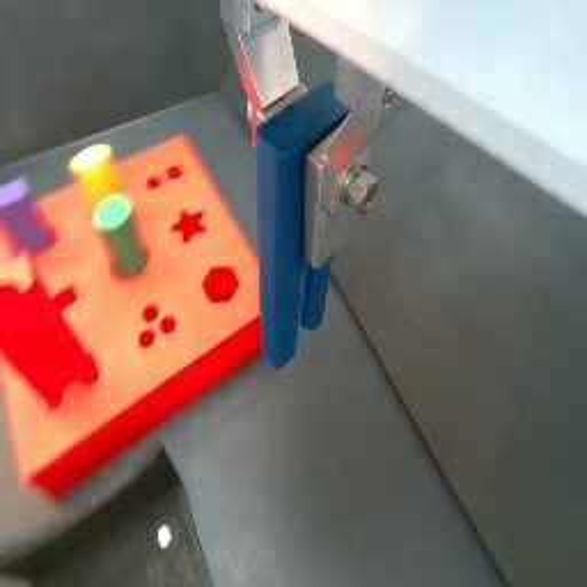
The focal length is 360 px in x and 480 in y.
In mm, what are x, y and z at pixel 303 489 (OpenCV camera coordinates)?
(15, 129, 313)

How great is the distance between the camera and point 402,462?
1.070ft

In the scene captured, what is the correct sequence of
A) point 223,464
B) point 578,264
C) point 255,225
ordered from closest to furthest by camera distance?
point 578,264
point 223,464
point 255,225

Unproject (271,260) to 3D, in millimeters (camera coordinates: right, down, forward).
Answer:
(-6, -10, 142)

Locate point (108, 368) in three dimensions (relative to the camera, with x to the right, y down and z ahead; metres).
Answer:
(-0.152, 0.048, 0.304)

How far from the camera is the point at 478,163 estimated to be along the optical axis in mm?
316

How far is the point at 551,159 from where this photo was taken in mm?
61

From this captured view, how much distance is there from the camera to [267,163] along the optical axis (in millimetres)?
119

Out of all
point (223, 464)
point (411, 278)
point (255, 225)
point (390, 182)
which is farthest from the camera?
point (255, 225)

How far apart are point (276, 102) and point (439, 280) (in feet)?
0.833

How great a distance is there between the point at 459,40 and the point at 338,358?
31.8cm

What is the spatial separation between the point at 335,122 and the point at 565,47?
0.070 meters

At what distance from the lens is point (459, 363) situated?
313 millimetres

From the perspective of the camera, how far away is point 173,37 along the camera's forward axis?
51.7 cm

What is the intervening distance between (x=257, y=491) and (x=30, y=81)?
48.0 cm

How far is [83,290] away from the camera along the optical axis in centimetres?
34.0

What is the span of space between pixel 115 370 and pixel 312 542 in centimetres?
19.8

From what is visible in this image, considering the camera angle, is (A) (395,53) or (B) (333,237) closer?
(A) (395,53)

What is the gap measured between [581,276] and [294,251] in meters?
0.247

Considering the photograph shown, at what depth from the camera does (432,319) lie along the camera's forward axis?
1.088 ft

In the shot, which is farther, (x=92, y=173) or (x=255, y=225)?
(x=255, y=225)

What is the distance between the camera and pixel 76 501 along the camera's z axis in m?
0.303
